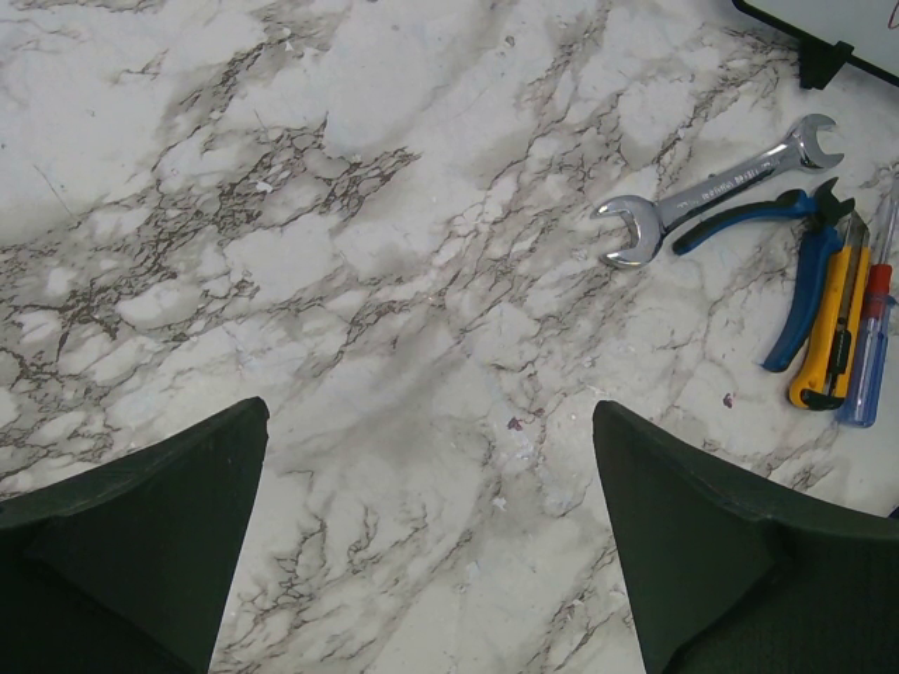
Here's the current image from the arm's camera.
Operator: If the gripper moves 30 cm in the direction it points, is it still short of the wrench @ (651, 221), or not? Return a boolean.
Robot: false
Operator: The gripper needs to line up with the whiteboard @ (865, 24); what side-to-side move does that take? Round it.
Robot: Close to 29 cm right.
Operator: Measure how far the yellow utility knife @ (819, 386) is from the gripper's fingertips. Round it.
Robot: 33 cm, roughly.
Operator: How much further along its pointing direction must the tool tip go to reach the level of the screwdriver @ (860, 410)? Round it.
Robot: Around 12 cm forward.
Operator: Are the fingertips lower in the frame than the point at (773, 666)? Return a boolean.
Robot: False.
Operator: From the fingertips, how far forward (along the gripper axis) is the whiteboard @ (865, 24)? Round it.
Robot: About 33 cm, forward only.
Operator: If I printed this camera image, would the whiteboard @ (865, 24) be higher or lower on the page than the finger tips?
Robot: The whiteboard @ (865, 24) is higher in the camera image.
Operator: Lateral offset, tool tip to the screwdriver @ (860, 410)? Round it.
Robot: Something like 29 cm right.
